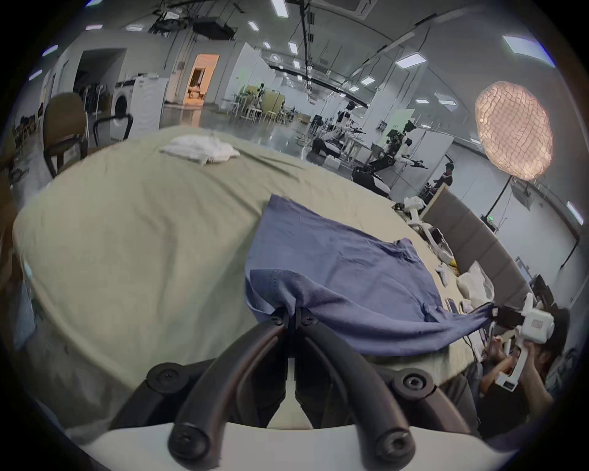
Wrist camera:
For the spot at pixel [169, 113] versus the spot at pixel [266, 206], the deeper object is the spot at pixel [169, 113].
For the spot at pixel [396, 211] versus the spot at pixel [387, 177], the deeper object is the spot at pixel [387, 177].
The picture puts the spot at pixel [366, 123] at a depth of 4.64 m.
The distance from the spot at pixel [396, 211] to the spot at pixel [389, 139] is 2.13 m.
Looking through the camera, the spot at pixel [389, 139] is about 2.32 m away.
The z-distance from the camera to the spot at pixel [178, 299] is 0.20 m.
